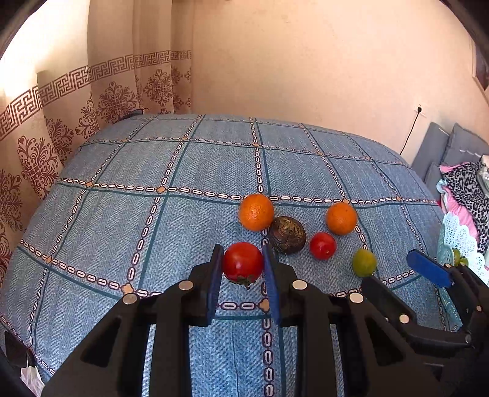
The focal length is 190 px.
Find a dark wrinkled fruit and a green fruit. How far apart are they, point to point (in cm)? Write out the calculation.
Dark wrinkled fruit: pixel (287, 236), depth: about 17.5 cm
Green fruit: pixel (364, 262), depth: about 15.6 cm
Gap in the image plane: about 8.6 cm
Depth gap = 17.5 - 15.6 = 1.9 cm
Total distance = sqrt(gap in the image plane^2 + depth gap^2) = sqrt(8.6^2 + 1.9^2) = 8.8 cm
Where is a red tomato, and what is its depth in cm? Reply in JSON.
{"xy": [243, 259], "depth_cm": 11.0}
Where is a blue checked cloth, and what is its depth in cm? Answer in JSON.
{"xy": [141, 205], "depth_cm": 20.2}
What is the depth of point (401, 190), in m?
0.27
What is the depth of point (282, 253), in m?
0.18
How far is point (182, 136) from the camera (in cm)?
31.8
